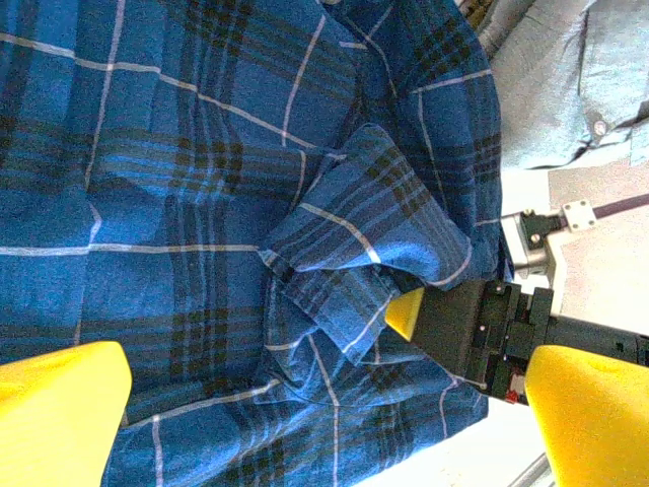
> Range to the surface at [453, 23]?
About 10.5 in.
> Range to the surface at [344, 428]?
About 11.4 in.
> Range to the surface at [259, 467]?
About 9.6 in.
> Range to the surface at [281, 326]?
About 9.9 in.
